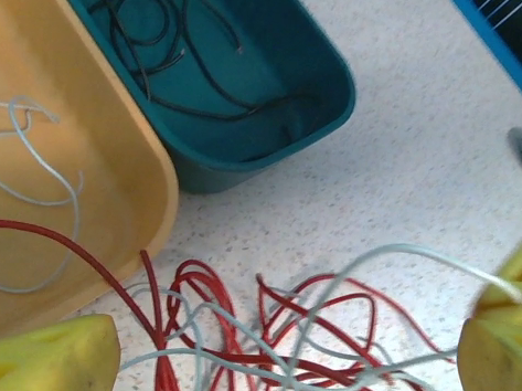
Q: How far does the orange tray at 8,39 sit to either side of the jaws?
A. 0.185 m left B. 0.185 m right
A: A.
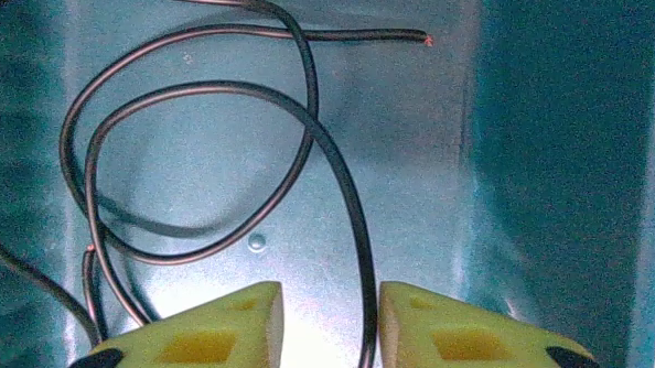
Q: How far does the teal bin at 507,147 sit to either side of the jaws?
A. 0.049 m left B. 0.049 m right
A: B.
